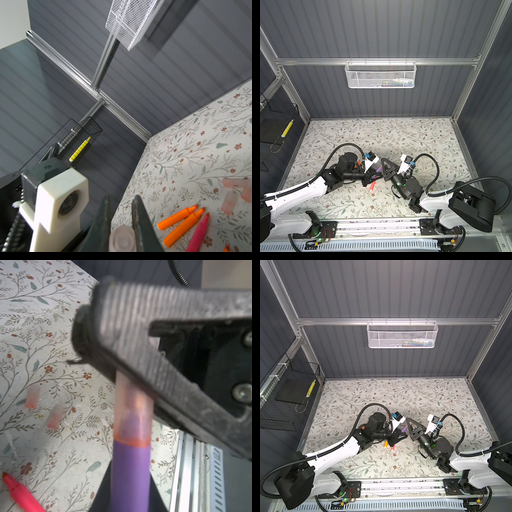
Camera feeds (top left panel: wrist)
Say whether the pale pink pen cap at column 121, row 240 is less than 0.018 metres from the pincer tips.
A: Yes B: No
B
